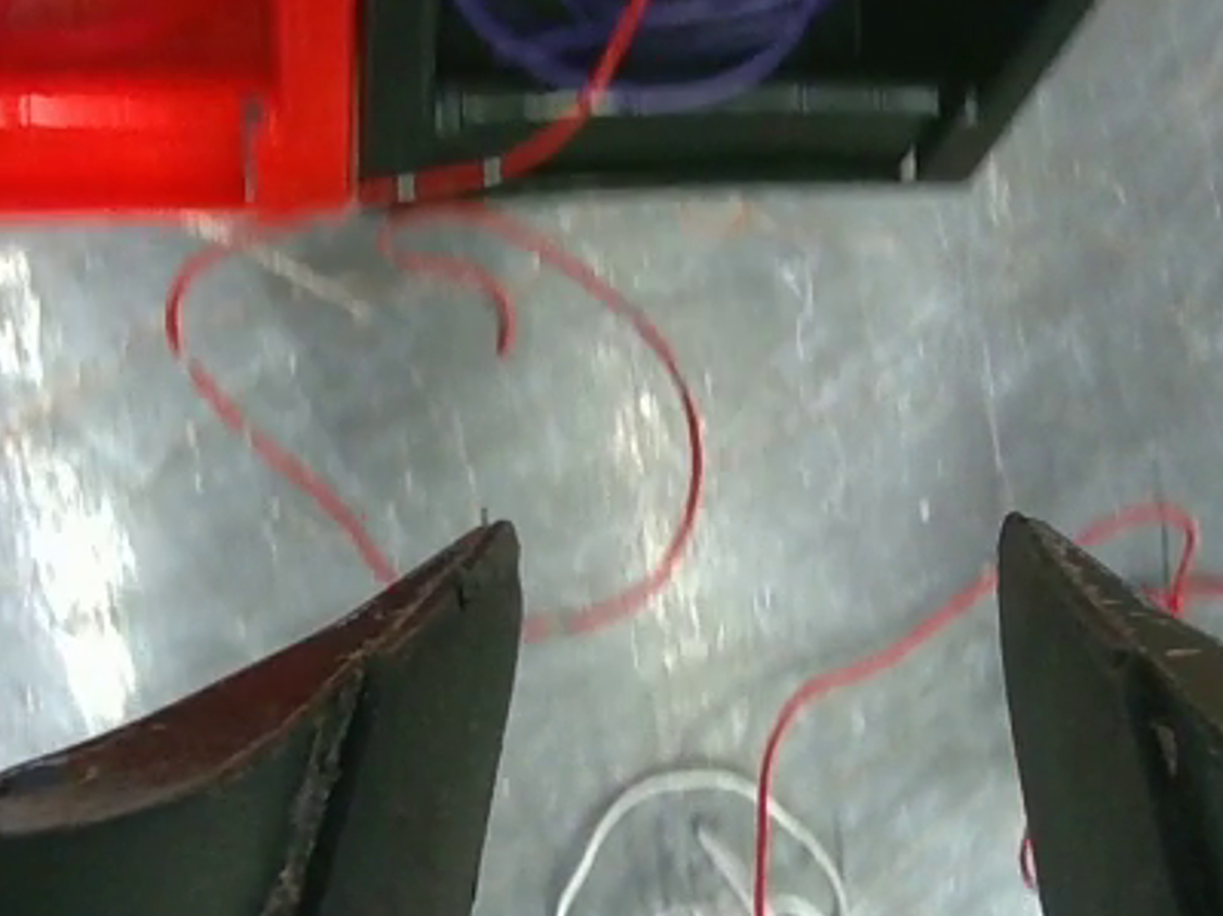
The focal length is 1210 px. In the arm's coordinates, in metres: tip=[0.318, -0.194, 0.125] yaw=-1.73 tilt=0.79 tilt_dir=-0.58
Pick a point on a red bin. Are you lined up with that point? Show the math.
Red bin: at (19, 154)
Where the gripper would land if lowered vertically: (552, 414)
Error right in the image ≈ -0.085 m
Error up in the image ≈ 0.051 m
Image right, in the arm's axes = (cos(yaw), sin(yaw)) = (cos(-1.73), sin(-1.73)) = (-0.159, -0.987)
Image up, in the arm's axes = (-sin(yaw), cos(yaw)) = (0.987, -0.159)
Move = error right × image right + error up × image up = -0.085 × (-0.159, -0.987) + 0.051 × (0.987, -0.159) = (0.064, 0.076) m
Goal = tip + move = (0.318, -0.194) + (0.064, 0.076) = (0.382, -0.118) m
Distance to move = √(0.064² + 0.076²) = 0.099 m
Lined up (within 0.02 m)? 0.099 ≥ 0.02, so no
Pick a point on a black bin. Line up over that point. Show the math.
Black bin: at (789, 127)
Where the gripper would land if lowered vertically: (552, 414)
Error right in the image ≈ 0.034 m
Error up in the image ≈ 0.057 m
Image right, in the arm's axes = (cos(yaw), sin(yaw)) = (cos(-1.73), sin(-1.73)) = (-0.159, -0.987)
Image up, in the arm's axes = (-sin(yaw), cos(yaw)) = (0.987, -0.159)
Move = error right × image right + error up × image up = 0.034 × (-0.159, -0.987) + 0.057 × (0.987, -0.159) = (0.051, -0.043) m
Goal = tip + move = (0.318, -0.194) + (0.051, -0.043) = (0.369, -0.237) m
Distance to move = √(0.051² + (-0.043)²) = 0.067 m
Lined up already (within 0.02 m)? 0.067 ≥ 0.02, so no
